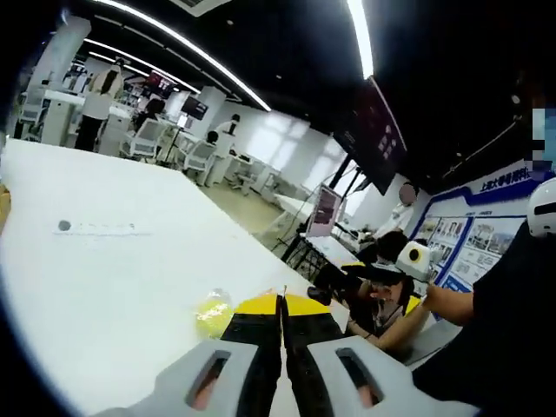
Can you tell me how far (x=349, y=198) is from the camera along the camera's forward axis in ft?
13.88

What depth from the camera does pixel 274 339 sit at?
59mm

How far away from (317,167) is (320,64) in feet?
8.93

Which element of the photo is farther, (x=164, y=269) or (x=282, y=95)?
(x=282, y=95)

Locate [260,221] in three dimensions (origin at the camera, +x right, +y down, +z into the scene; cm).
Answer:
(-39.8, 23.1, 340.3)

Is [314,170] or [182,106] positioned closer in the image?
[182,106]

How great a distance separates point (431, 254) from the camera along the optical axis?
0.25 meters

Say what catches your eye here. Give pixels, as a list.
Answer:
- white table [105, 287]

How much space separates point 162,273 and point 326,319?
388mm

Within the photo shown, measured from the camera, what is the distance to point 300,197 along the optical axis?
4.60 m

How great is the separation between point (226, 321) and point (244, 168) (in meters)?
4.64

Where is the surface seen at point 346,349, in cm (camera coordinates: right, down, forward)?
(2.3, 5.0, 4.8)

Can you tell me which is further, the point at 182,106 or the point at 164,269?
the point at 182,106

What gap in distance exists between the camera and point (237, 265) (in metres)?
0.52

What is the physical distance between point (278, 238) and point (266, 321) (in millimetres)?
2897

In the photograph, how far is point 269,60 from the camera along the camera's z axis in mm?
2601

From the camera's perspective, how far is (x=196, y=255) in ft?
1.48

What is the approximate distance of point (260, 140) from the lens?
16.984 feet
